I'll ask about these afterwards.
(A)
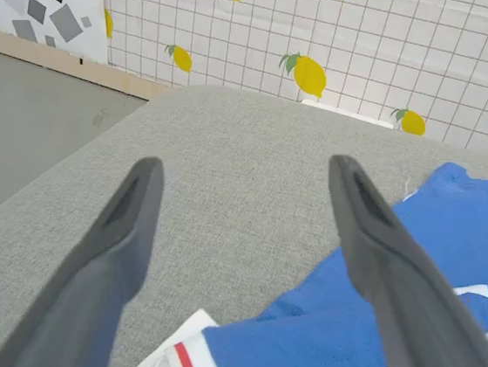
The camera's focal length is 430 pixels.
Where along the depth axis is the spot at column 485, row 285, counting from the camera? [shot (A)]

0.283 m

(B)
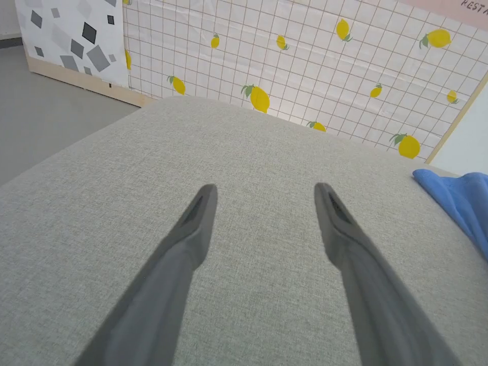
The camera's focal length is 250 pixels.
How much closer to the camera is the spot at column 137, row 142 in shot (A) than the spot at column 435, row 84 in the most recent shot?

0.344 m

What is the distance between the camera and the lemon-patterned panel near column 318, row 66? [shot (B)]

0.812 m

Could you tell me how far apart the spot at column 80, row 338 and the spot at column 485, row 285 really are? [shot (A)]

0.283 m

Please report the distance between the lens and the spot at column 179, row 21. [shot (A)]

1.015 m

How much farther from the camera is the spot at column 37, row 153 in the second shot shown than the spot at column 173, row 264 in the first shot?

0.507 m

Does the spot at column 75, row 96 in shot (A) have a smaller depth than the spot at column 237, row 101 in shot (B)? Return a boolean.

false

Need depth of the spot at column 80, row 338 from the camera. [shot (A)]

0.069 m

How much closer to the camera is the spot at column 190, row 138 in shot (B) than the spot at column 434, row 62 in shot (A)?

0.548 m

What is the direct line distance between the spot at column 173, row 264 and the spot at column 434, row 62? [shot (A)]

0.807 m

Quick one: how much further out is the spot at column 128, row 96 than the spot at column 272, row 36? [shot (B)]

0.287 m

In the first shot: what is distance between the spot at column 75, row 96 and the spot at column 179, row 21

0.382 m

